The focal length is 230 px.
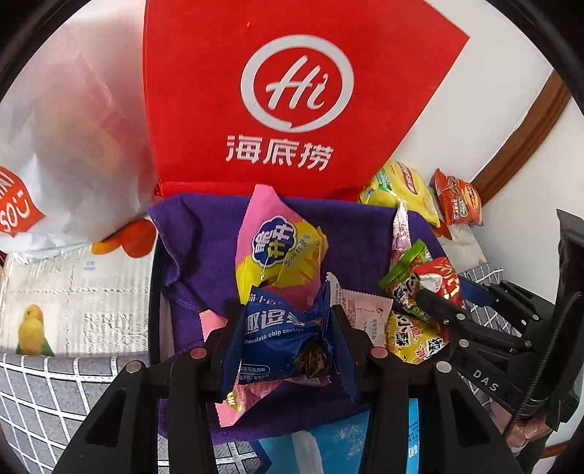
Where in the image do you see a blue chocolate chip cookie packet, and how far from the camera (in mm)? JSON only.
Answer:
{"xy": [281, 335], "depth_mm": 98}

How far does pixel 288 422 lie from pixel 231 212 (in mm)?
188

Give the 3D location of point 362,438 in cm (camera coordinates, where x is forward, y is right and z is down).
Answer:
(10.1, 4.8, 11.9)

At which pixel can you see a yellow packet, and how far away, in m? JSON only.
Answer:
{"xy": [412, 339], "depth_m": 0.171}

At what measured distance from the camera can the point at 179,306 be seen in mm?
167

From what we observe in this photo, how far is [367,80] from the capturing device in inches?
4.89

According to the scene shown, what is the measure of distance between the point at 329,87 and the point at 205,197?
147 mm

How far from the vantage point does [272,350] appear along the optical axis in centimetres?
9.7

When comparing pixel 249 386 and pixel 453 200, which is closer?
pixel 249 386

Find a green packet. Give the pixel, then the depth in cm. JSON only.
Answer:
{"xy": [405, 263], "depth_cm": 20.5}

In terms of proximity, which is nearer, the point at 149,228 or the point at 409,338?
the point at 409,338

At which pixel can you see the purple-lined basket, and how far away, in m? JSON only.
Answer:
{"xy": [190, 241], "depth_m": 0.191}

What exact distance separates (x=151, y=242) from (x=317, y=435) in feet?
0.734

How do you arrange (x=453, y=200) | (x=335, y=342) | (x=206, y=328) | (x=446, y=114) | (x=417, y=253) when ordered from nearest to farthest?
(x=335, y=342), (x=206, y=328), (x=417, y=253), (x=446, y=114), (x=453, y=200)

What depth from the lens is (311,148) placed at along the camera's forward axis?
0.597 feet

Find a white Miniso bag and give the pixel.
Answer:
[55,146]

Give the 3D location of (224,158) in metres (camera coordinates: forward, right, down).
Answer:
(0.176, -0.055, -0.082)

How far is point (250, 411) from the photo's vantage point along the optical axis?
12.2cm

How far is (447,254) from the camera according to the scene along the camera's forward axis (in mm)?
314

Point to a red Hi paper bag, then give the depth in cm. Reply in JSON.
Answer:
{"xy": [285, 98], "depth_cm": 13.7}

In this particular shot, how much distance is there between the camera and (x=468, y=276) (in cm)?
28.9

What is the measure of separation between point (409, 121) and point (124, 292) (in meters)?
0.306

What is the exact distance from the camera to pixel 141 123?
16.9 cm
